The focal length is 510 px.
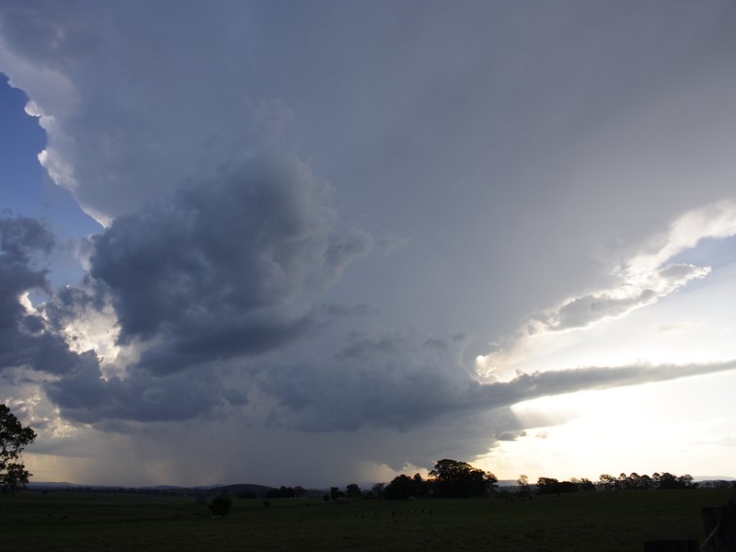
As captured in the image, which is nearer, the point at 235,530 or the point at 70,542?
the point at 70,542

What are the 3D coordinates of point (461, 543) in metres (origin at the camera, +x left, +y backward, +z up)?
(-6.08, -33.99, -17.43)

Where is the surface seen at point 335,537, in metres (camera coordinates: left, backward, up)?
(2.58, -40.01, -20.26)

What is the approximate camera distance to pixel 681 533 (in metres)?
27.8

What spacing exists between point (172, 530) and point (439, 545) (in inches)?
1352

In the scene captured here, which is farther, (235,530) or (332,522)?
(332,522)

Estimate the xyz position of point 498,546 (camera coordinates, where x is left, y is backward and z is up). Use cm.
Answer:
(-793, -3187, -1647)

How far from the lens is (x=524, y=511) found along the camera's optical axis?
7301 centimetres

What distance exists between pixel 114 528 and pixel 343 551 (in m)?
42.9

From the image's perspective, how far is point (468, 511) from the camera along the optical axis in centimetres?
8030

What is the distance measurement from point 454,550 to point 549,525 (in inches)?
776

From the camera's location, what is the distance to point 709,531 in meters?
11.4

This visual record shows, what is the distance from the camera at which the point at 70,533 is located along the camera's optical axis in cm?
5183

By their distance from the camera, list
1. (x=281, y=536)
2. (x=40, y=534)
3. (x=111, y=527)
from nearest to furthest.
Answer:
(x=281, y=536), (x=40, y=534), (x=111, y=527)

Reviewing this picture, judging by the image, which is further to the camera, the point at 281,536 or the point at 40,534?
the point at 40,534

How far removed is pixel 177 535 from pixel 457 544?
88.1 ft

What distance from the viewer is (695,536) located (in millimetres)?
24416

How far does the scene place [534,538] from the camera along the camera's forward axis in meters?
35.6

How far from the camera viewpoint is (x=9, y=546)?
118ft

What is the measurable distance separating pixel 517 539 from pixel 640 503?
147ft

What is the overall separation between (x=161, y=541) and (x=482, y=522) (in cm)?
3247

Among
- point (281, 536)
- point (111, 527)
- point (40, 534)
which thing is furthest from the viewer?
point (111, 527)

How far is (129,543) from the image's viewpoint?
38.6 metres
